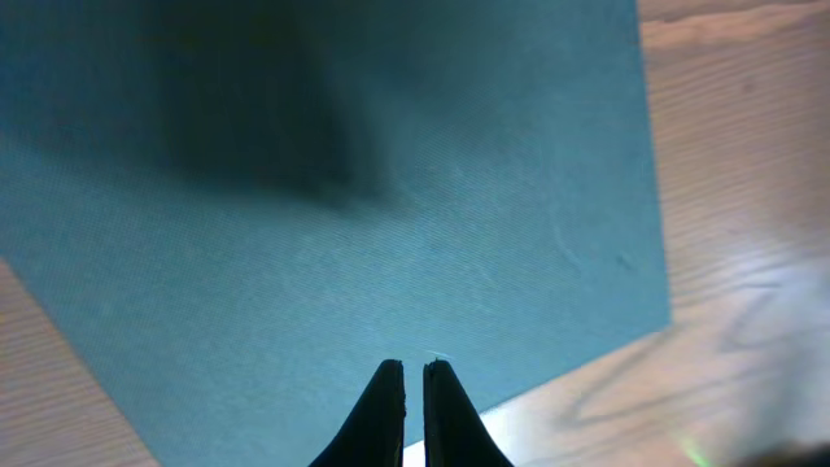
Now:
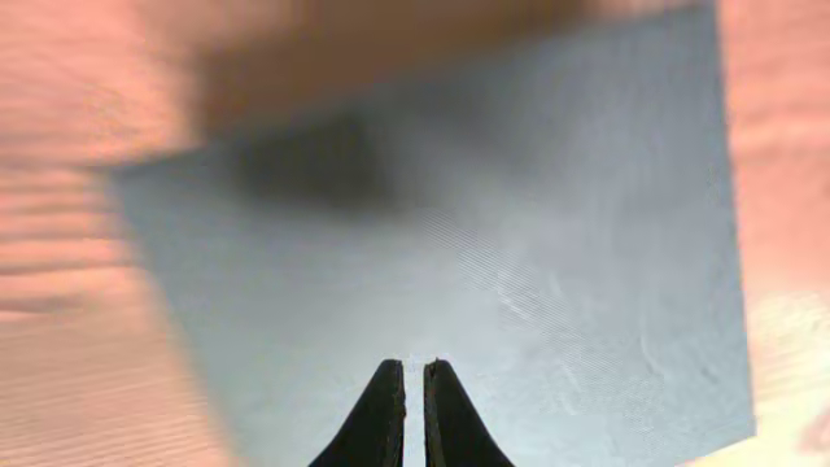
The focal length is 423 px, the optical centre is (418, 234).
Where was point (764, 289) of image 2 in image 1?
[684, 198]
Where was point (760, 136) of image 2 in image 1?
[676, 37]
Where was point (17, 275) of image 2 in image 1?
out of view
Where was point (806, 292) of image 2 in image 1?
[721, 199]
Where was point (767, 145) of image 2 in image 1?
[683, 47]
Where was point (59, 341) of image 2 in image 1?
out of view
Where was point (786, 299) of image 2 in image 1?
[704, 206]
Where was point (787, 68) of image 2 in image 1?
out of view
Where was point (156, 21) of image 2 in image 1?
out of view
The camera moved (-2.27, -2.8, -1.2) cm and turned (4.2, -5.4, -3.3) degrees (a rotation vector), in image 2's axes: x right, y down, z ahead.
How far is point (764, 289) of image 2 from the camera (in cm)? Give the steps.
Match in image 1: (684, 198)
Lens distortion: small
With the camera's turn undone = (684, 198) rotated by (-4.2, 5.4, 3.3) degrees = (743, 245)
Disparity in y = 245 − 289 = -44 px
Pixels from centre = 245 − 234 = 11 px
Depth = (focal length × move down − pixels from centre × move ahead) ÷ disparity = (423 × (-2.8) − 11 × (-1.2)) ÷ (-44) = (-1184.4 − (-13.2)) ÷ (-44) = -1171.2 ÷ (-44) = 26.6 cm
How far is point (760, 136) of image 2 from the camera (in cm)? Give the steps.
Match in image 1: (676, 37)
Lens distortion: small
With the camera's turn undone = (676, 37) rotated by (-4.2, 5.4, 3.3) degrees = (736, 79)
Disparity in y = 79 − 136 = -57 px
Pixels from centre = 79 − 234 = -155 px
Depth = (focal length × move down − pixels from centre × move ahead) ÷ disparity = (423 × (-2.8) − (-155) × (-1.2)) ÷ (-57) = (-1184.4 − 186) ÷ (-57) = -1370.4 ÷ (-57) = 24.0 cm
